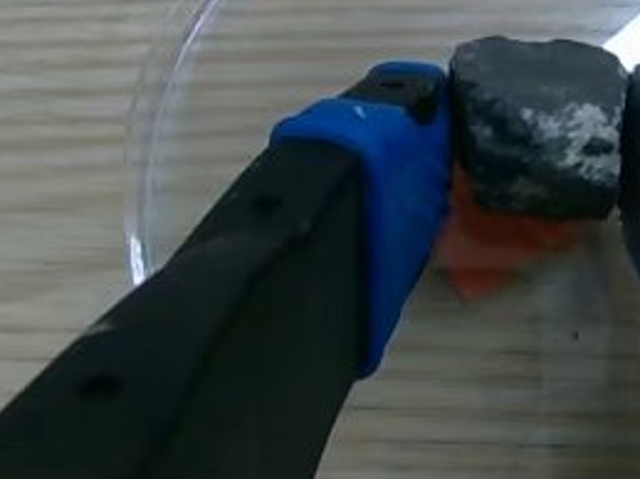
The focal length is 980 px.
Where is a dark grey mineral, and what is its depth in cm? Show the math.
Location: (534, 104)
Edge pixels: (453, 125), (618, 132)
Span in pixels = sqrt((618 - 453)**2 + (132 - 125)**2) = 165 px
Real span ~ 2.2 cm
Distance = focal length * real span / span in pixels = 980 * 2.2 / 165 = 13.1 cm
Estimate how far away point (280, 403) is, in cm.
9.4
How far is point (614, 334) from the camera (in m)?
0.119
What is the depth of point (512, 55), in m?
0.133
